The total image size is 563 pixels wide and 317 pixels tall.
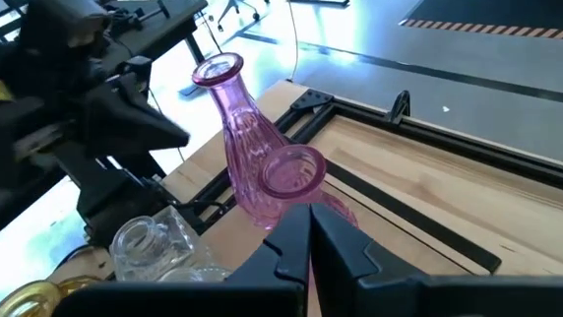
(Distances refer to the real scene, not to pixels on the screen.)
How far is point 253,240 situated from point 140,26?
696 mm

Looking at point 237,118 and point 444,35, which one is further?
point 444,35

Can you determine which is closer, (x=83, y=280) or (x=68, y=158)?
(x=83, y=280)

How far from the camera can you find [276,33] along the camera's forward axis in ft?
9.39

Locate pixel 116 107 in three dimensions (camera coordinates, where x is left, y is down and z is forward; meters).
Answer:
(0.127, -0.039, 0.244)

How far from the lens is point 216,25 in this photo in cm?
328.1

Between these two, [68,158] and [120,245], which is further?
[68,158]

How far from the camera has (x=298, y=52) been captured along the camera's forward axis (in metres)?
2.55

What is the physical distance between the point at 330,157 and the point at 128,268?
37.3 cm

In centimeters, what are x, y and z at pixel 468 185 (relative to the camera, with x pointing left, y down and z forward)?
(-24.7, 3.6, 42.3)

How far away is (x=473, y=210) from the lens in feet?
1.31

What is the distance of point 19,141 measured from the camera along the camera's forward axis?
7.25 inches

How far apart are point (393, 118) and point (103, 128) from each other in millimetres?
410

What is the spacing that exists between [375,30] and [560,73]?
3.968 feet

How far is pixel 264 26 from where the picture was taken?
304.1 centimetres

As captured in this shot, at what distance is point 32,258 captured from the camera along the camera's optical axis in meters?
0.55

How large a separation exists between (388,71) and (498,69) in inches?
23.72

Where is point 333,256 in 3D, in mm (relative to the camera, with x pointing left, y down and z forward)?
(-12, 23, 74)

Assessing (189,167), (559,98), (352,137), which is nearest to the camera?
(352,137)

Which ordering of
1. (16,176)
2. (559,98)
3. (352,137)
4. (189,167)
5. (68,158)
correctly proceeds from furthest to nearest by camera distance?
(559,98) → (189,167) → (352,137) → (68,158) → (16,176)

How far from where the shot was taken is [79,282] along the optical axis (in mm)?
200

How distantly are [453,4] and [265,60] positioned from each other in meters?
1.48

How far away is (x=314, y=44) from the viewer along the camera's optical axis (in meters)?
2.56
